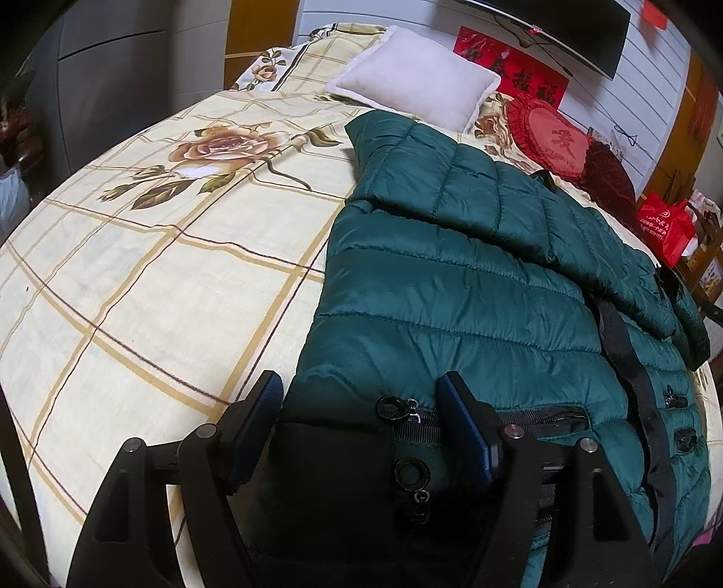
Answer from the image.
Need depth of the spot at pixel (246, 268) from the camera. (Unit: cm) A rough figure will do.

Somewhere near 16 cm.

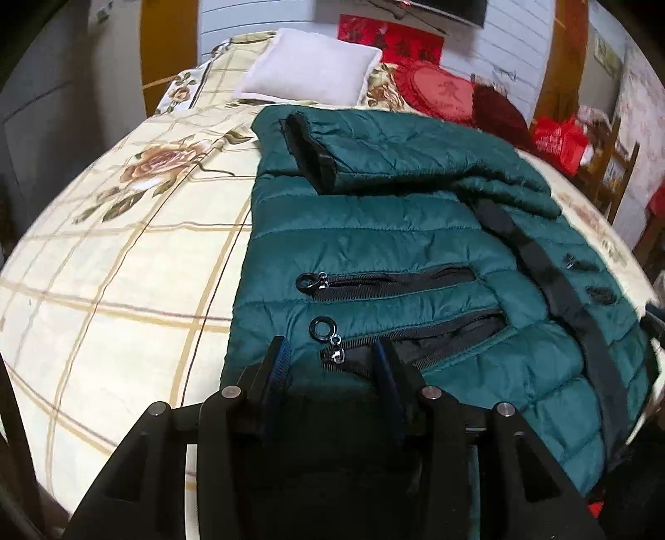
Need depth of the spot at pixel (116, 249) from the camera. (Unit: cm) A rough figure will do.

Somewhere near 18 cm.

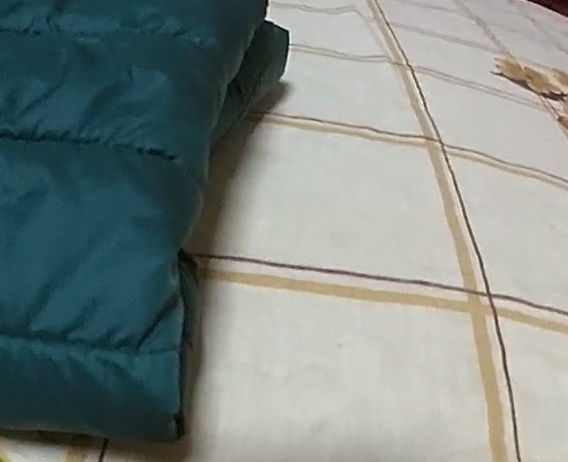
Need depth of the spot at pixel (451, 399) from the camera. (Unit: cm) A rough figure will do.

Somewhere near 13 cm.

